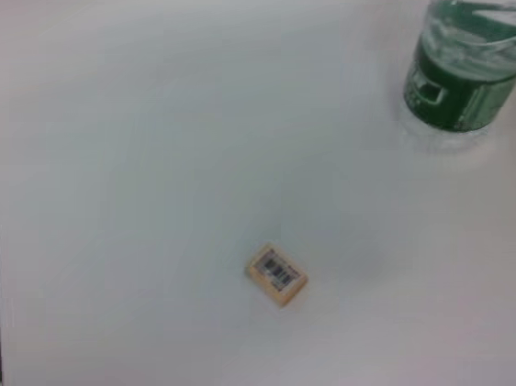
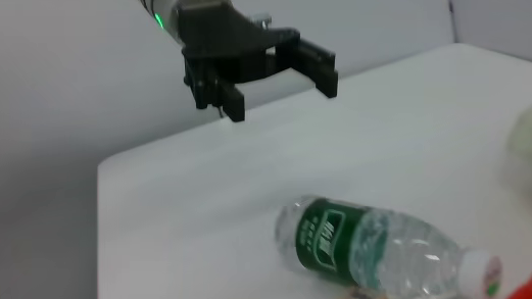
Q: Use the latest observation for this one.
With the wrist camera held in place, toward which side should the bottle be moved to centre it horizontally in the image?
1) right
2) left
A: 2
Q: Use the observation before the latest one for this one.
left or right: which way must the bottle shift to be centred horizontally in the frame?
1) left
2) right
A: 1
